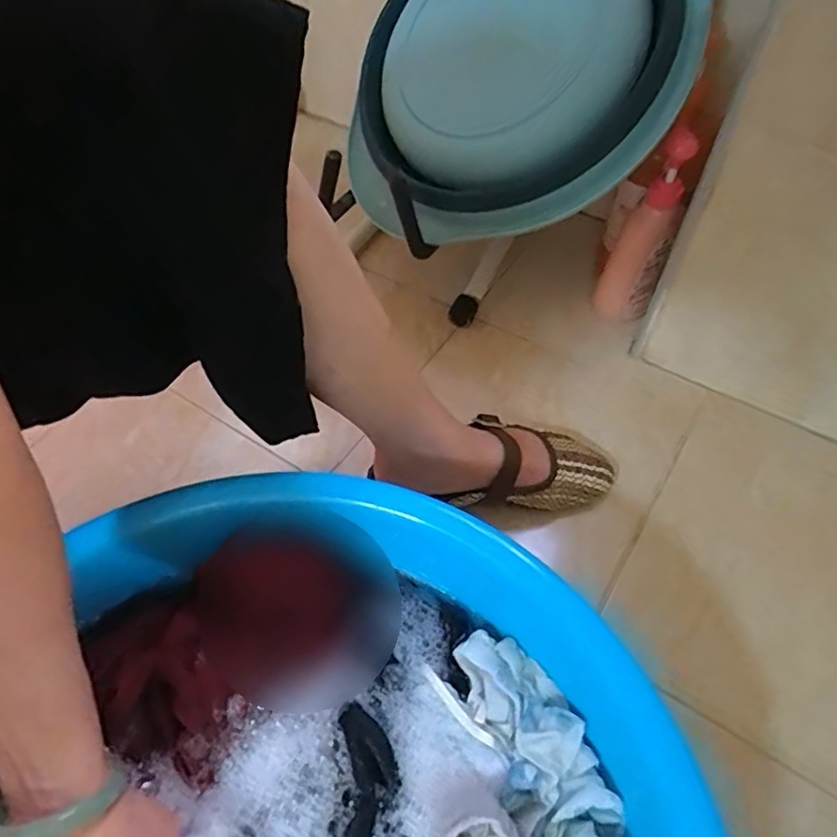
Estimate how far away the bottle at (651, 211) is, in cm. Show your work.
Edges: (694, 133), (599, 315)
Real span ≈ 24.4 cm
Apparent span = √((694 − 599)² + (315 − 133)²) = 205 px
Focal length ≈ 600 px
Depth = focal length × real span / apparent span = 600 × 24.4 / 205 = 71.4 cm
